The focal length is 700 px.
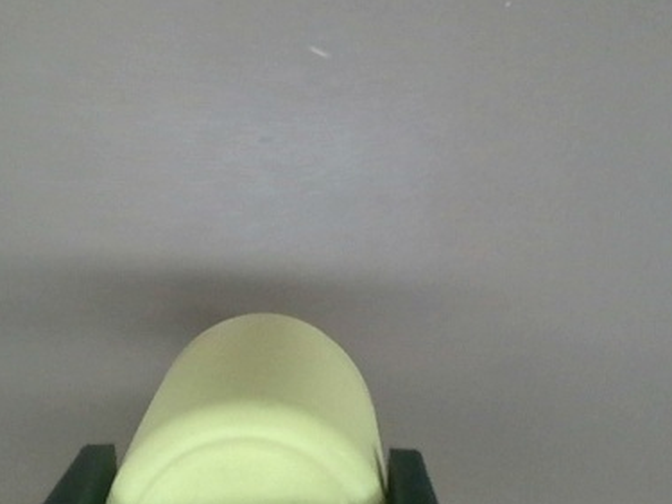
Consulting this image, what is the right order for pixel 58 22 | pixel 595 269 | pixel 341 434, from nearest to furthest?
pixel 341 434, pixel 58 22, pixel 595 269

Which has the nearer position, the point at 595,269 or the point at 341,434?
the point at 341,434

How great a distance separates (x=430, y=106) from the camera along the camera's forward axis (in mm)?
328

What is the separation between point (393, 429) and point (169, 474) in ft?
0.69

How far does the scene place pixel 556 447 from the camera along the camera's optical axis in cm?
34.2

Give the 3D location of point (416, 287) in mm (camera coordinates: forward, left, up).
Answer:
(330, -38, -17)

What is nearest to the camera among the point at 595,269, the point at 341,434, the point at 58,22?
the point at 341,434

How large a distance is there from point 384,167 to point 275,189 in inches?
2.06

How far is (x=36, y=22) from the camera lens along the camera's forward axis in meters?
0.31

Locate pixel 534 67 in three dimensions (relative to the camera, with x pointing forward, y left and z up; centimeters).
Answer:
(33.3, -9.5, 8.8)

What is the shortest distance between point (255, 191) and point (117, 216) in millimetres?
64

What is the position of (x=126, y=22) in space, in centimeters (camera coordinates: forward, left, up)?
(31.0, 9.6, 10.5)

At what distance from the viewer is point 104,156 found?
31.2 centimetres

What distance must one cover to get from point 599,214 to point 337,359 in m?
0.19

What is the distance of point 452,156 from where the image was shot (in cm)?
33.0

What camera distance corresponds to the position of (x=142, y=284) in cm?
31.6

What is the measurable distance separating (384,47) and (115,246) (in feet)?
0.51

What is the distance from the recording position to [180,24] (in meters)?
0.31

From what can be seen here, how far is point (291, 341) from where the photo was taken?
187 millimetres

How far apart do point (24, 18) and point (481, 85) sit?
0.21m

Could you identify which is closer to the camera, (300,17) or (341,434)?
(341,434)

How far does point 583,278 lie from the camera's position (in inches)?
13.37

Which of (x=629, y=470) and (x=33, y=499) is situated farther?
(x=629, y=470)
